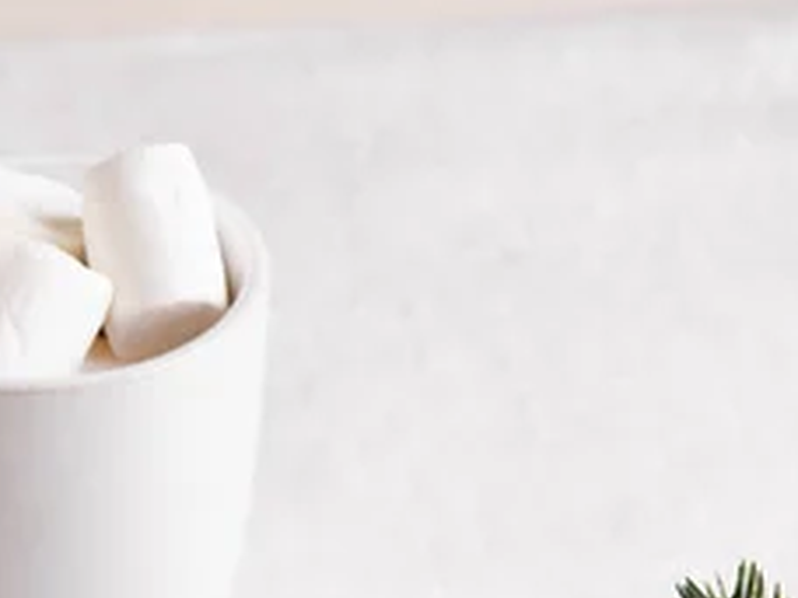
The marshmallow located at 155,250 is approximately 1.0 inches in width.
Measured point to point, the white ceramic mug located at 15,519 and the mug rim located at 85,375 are 1.3 inches apart.
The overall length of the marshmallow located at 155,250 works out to 1.5 inches.
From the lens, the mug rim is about 28.3 inches away.
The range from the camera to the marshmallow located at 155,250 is 29.0 inches.
